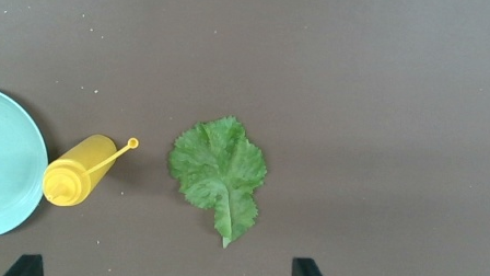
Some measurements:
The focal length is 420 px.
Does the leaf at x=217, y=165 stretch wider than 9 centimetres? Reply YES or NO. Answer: YES
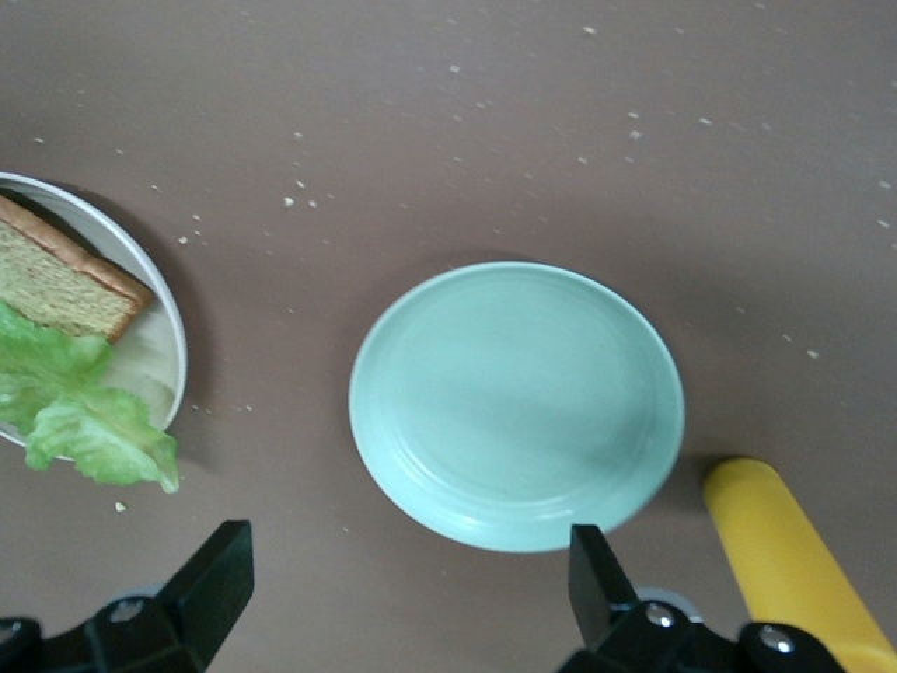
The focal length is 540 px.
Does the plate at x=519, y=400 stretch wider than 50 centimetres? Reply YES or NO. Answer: NO
